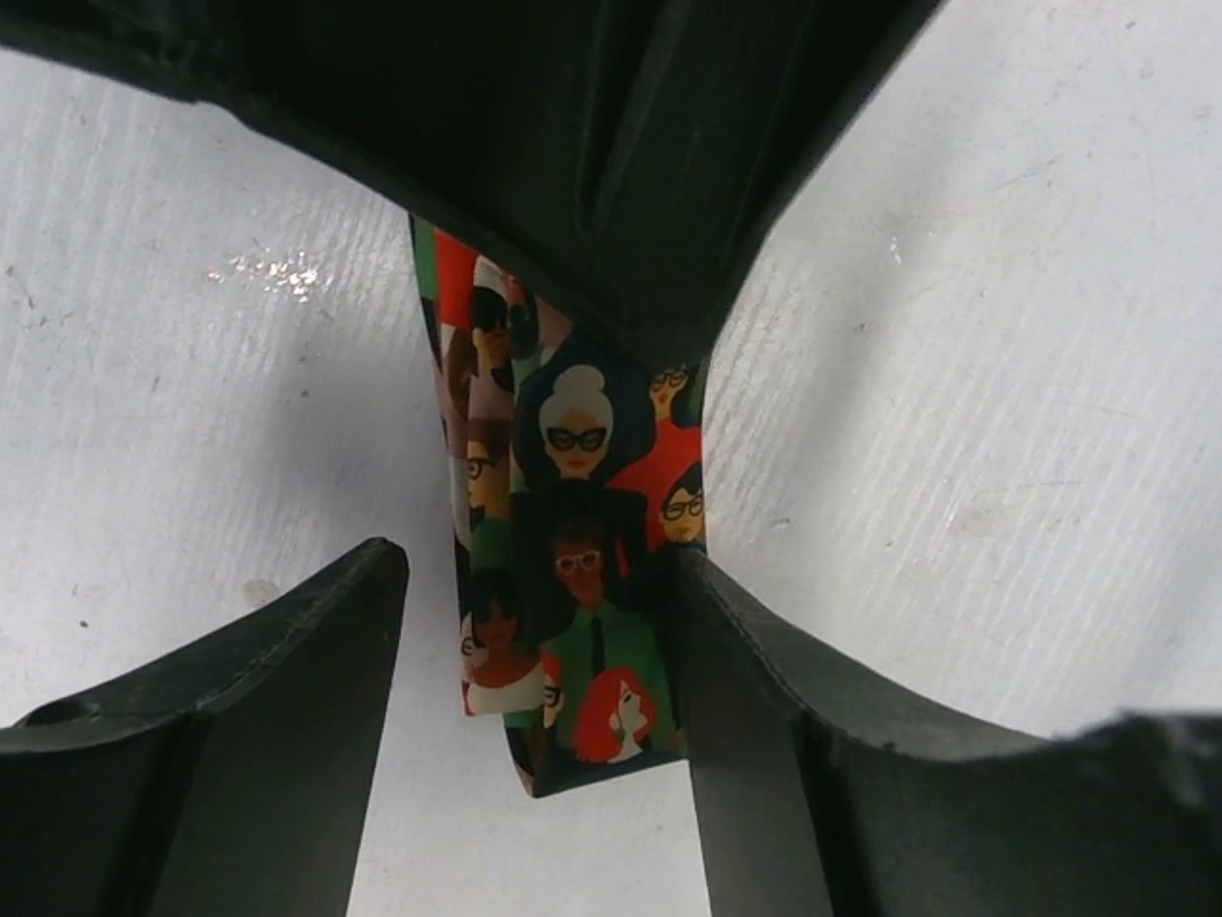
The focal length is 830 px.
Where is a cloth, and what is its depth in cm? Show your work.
Position in the image: (568, 425)
Edge pixels: (453, 509), (702, 481)
Span in pixels = sqrt((702 - 453)^2 + (509 - 481)^2) = 251 px
Physical span: about 4.4 cm
Depth = focal length * physical span / span in pixels = 830 * 4.4 / 251 = 14.5 cm
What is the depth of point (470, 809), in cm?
17.6
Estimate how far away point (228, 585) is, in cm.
16.0
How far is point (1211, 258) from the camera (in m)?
0.160
